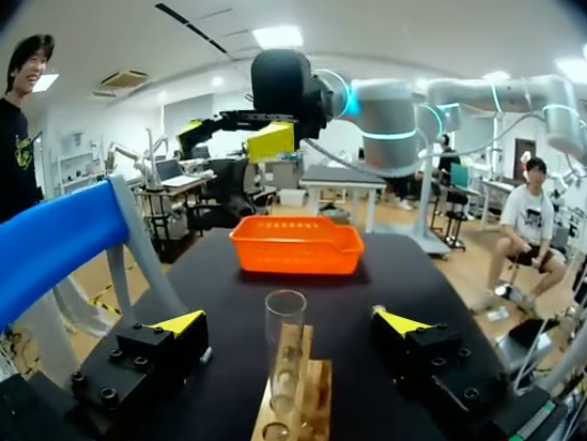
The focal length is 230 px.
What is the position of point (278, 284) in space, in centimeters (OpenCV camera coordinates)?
(-3.1, 13.4, 46.5)

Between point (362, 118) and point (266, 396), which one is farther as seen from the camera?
point (362, 118)

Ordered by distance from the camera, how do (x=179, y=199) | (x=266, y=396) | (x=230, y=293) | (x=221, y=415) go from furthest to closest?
(x=179, y=199) → (x=230, y=293) → (x=221, y=415) → (x=266, y=396)

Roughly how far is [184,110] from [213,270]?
20.131 feet

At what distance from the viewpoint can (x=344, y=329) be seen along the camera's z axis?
338 mm

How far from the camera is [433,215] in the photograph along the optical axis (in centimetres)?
267.2

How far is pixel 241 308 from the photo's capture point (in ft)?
1.274

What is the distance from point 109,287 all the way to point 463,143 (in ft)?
23.312

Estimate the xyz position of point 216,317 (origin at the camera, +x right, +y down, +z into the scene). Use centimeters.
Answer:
(-13.6, 17.1, 36.1)

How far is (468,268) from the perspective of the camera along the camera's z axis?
5.880 ft

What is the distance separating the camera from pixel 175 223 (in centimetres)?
230.7

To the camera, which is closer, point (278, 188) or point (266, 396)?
point (266, 396)

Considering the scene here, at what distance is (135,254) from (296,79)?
26.3 centimetres

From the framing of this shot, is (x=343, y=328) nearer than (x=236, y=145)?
Yes

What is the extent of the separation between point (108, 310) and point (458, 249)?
355.5 cm

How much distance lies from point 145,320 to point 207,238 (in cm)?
38.4

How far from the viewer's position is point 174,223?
2299 mm

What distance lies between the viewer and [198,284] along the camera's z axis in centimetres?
45.6

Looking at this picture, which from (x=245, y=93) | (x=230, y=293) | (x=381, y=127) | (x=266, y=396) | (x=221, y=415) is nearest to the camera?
(x=266, y=396)

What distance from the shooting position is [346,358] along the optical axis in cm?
28.0

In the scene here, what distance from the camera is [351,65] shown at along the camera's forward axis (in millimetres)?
3227

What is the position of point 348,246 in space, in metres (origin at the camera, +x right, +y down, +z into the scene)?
(0.144, 0.068, 0.583)

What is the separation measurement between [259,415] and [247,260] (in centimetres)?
37.6
